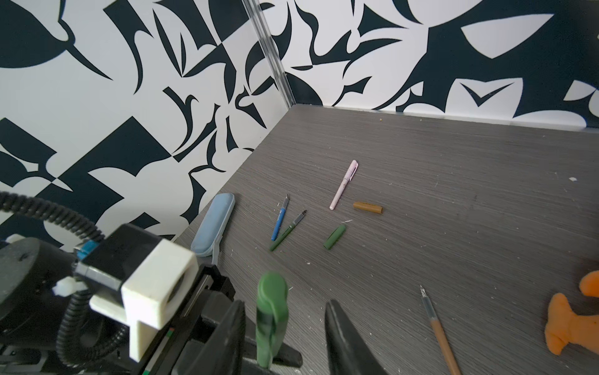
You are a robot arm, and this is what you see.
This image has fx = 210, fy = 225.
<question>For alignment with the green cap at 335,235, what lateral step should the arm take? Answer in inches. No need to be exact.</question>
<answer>4 in right</answer>
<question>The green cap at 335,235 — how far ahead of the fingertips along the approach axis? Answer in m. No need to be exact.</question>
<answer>0.29 m</answer>
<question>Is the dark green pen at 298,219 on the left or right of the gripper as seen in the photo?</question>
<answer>right</answer>
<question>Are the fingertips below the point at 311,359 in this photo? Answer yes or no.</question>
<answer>no</answer>
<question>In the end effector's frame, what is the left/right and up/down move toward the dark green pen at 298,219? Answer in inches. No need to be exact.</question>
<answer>1 in right and 8 in down</answer>
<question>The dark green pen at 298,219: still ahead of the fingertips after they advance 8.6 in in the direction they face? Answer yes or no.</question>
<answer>yes</answer>
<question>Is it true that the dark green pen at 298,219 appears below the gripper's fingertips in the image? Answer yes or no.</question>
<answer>no</answer>
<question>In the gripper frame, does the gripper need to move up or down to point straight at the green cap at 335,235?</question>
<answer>down</answer>
